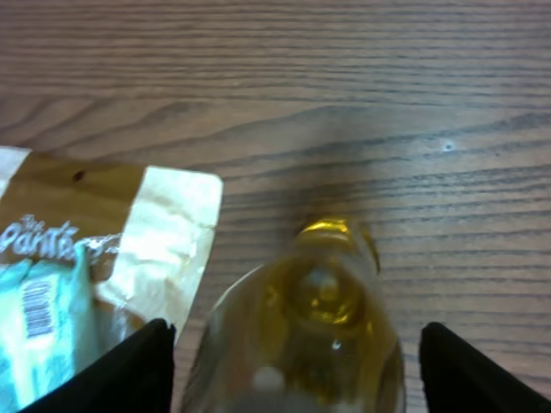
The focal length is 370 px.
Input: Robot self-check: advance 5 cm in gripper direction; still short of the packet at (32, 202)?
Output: Yep.
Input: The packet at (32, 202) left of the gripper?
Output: Yep.
